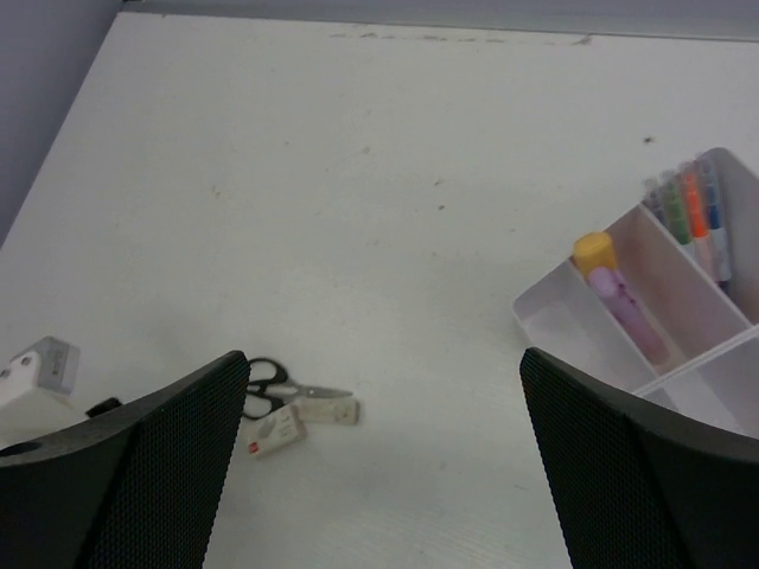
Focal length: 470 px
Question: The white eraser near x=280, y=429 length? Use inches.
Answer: 2.1 inches

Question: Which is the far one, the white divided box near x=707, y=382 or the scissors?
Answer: the scissors

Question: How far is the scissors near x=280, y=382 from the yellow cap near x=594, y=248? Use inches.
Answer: 11.8 inches

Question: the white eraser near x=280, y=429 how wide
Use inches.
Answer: 1.2 inches

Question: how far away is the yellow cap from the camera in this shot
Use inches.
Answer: 11.2 inches

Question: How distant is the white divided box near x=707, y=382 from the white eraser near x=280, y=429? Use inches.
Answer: 13.5 inches

